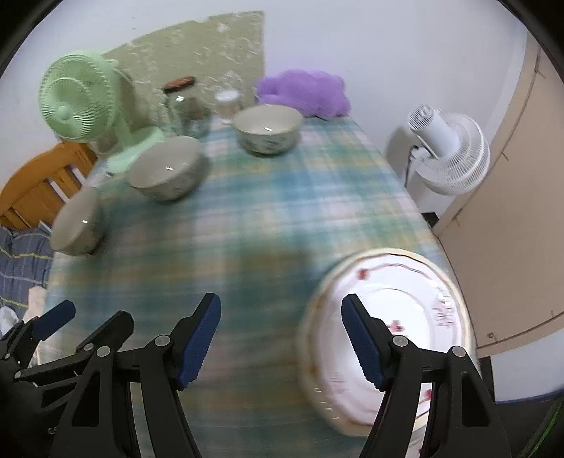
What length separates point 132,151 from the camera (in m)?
0.385

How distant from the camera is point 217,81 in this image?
0.413 m

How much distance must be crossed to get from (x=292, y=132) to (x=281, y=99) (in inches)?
7.02

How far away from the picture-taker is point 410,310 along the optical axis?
0.663 ft

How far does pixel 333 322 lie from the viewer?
0.181 metres

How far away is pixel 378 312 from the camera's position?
20.3 centimetres

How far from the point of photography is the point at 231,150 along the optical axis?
390mm

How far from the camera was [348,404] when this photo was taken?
13.9 cm

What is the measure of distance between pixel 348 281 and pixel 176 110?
433mm

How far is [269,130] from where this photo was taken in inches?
14.72

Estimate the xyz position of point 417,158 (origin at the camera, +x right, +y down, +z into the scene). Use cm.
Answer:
(40.6, -24.4, 51.6)

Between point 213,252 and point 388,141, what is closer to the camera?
point 213,252

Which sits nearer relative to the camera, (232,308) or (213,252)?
(232,308)

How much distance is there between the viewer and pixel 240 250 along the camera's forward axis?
27.5 cm

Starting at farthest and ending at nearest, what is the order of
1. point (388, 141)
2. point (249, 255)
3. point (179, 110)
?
point (388, 141)
point (179, 110)
point (249, 255)

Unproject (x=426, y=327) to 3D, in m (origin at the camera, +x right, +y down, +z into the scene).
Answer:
(0.165, 0.098, 0.190)

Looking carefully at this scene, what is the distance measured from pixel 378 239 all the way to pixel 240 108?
0.415 meters

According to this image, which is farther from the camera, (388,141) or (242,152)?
(388,141)

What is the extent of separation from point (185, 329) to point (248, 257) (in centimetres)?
19.1

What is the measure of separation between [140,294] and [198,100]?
1.245ft

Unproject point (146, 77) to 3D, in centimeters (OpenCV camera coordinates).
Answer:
(-33.1, -40.5, 34.2)

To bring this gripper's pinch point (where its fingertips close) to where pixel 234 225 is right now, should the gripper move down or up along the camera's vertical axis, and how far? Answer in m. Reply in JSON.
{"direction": "up", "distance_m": 0.058}

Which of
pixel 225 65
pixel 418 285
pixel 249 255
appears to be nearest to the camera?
pixel 418 285

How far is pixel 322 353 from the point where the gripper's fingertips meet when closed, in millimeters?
75

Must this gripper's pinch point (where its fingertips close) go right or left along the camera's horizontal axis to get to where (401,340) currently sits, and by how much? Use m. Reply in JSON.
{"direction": "right", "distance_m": 0.047}

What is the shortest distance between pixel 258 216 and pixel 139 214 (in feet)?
0.681

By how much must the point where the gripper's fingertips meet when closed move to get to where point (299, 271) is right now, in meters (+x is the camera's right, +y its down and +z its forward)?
(0.023, -0.001, 0.130)
